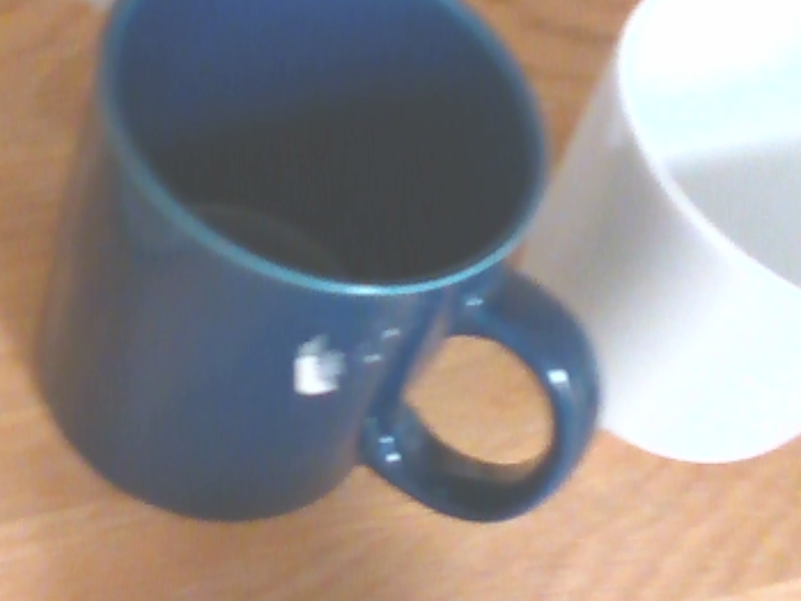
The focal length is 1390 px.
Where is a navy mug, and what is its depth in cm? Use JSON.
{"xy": [306, 180], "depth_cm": 33.7}
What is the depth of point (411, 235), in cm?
32.1
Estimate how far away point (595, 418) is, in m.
0.28
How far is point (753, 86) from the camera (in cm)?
38.4
